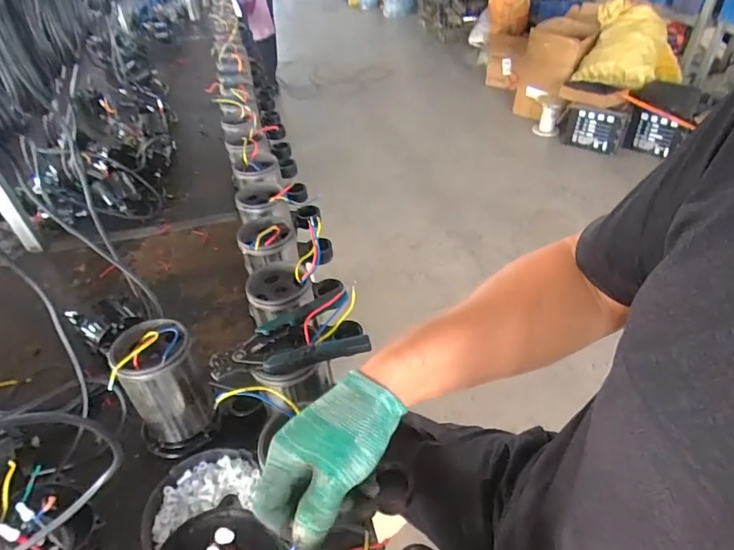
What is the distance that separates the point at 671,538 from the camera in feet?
0.71

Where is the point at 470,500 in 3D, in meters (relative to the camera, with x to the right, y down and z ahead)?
(0.127, 0.277, 0.544)

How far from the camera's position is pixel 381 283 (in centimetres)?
204.1

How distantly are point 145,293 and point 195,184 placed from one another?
0.53m

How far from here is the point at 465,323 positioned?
0.38 meters

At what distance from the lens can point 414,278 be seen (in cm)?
209.6

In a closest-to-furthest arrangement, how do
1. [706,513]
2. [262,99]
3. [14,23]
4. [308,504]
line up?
[706,513]
[308,504]
[14,23]
[262,99]

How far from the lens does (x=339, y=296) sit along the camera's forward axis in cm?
58.5

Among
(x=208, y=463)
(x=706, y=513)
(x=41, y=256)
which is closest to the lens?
(x=706, y=513)

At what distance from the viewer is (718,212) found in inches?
8.48

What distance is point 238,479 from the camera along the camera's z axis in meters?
0.58

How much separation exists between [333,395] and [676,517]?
23.1cm

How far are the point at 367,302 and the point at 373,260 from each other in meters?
0.29

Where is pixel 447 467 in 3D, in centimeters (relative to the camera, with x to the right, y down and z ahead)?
(10.6, 25.3, 58.3)

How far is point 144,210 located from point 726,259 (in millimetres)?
1160

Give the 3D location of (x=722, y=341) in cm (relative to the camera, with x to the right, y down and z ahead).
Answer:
(15.8, 3.0, 19.2)

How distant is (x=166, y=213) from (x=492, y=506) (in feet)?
3.28

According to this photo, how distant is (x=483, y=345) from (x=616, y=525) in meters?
0.16

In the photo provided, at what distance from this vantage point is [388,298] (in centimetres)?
195.6

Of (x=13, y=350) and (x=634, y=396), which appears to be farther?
(x=13, y=350)

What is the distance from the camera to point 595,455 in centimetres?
26.8

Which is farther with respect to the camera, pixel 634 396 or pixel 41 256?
pixel 41 256

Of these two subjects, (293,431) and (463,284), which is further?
(463,284)
